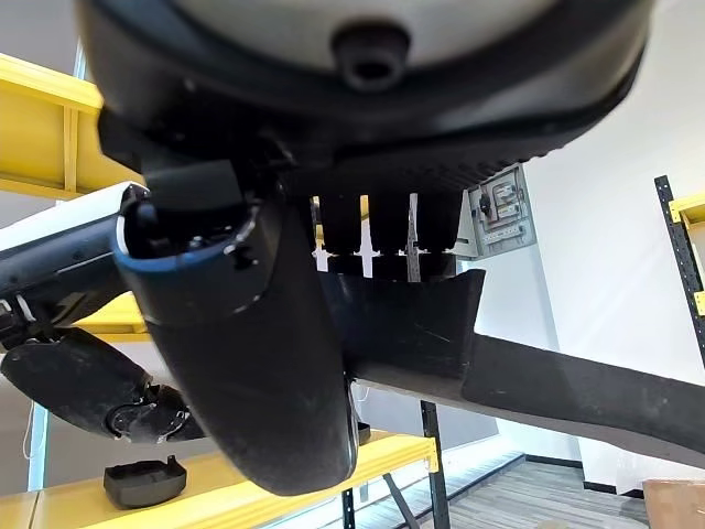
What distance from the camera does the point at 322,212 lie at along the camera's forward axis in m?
0.105

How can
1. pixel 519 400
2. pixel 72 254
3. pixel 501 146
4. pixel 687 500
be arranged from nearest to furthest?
1. pixel 501 146
2. pixel 519 400
3. pixel 72 254
4. pixel 687 500

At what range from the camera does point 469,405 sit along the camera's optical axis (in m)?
0.094

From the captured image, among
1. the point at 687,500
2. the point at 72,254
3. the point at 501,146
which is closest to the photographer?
the point at 501,146

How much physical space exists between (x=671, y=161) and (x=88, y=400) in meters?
2.254

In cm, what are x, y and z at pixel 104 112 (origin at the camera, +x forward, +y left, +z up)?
(5.2, 3.9, 2.6)

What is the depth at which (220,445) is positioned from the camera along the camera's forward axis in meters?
0.079

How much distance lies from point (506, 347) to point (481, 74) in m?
0.079

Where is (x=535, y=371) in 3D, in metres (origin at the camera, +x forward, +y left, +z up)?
(0.098, -0.054, -0.027)

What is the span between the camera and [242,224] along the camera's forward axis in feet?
0.180

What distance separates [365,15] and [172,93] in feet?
0.092

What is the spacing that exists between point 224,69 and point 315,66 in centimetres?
1.2

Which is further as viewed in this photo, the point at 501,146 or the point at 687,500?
the point at 687,500

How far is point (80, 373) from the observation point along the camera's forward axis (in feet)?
0.604

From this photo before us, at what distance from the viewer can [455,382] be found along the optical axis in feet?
0.291

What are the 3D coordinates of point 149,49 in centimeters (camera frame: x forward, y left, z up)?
(4.1, 2.5, 2.9)

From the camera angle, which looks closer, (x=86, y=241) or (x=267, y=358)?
(x=267, y=358)

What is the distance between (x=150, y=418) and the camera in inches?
7.84

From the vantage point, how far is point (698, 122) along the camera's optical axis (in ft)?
4.902

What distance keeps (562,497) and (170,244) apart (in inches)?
85.98

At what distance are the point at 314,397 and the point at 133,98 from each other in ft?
0.214

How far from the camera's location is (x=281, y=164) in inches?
2.29

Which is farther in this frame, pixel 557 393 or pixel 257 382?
pixel 557 393
